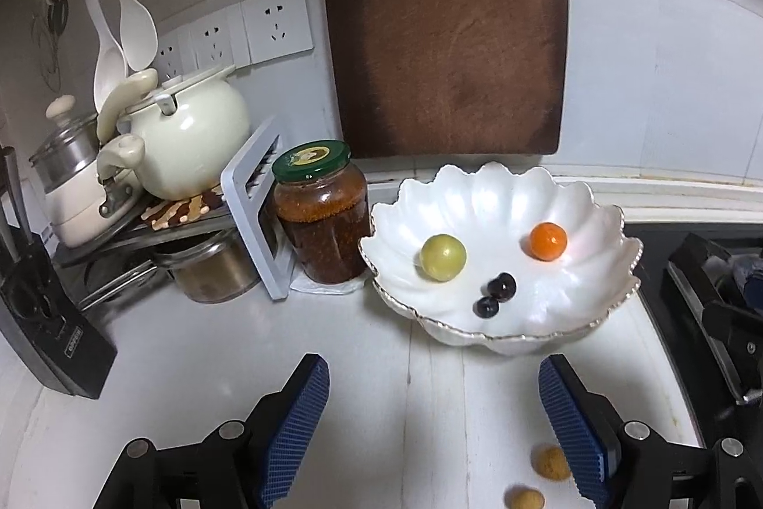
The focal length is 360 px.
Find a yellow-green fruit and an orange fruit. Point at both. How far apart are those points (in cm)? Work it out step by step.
Yellow-green fruit: at (442, 257), depth ~ 34.9 cm
Orange fruit: at (549, 239), depth ~ 37.9 cm
Offset across the image ~ 12.0 cm
Depth offset = 37.9 - 34.9 = 3.0 cm
Straight-line distance = sqrt(offset across the image**2 + depth offset**2) = sqrt(12.0**2 + 3.0**2) = 12.4 cm
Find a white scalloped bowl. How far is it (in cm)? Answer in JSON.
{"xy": [490, 208], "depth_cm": 45.6}
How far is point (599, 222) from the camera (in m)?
0.38
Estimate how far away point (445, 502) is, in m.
0.22
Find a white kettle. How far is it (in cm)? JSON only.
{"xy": [190, 126], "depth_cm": 27.6}
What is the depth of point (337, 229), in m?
0.35
